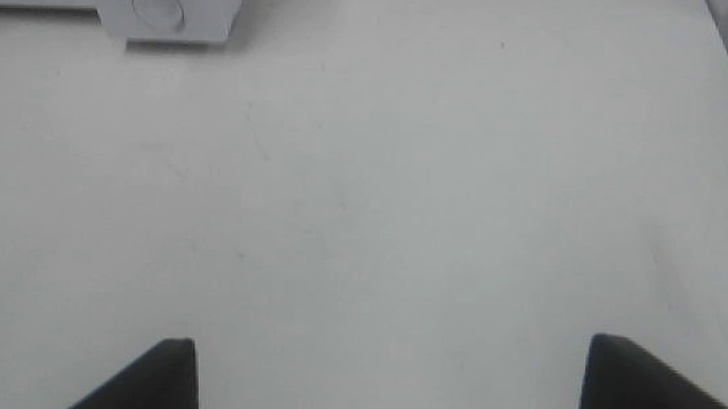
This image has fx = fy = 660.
- move to the round button seen at (158, 8) in tool frame: Left: 16.1 cm; up: 3.7 cm; forward: 41.4 cm.
